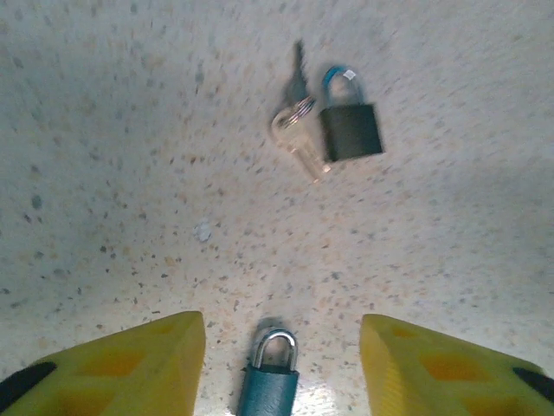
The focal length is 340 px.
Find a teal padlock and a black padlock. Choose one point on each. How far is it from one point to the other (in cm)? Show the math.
Teal padlock: at (270, 385), depth ~ 14.6 cm
Black padlock: at (349, 120), depth ~ 17.4 cm
Gap in the image plane ~ 12.8 cm
Depth gap = 17.4 - 14.6 = 2.8 cm
Total distance = sqrt(gap in the image plane**2 + depth gap**2) = sqrt(12.8**2 + 2.8**2) = 13.1 cm
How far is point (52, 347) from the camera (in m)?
0.125
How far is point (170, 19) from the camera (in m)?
0.152
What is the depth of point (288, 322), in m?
0.163
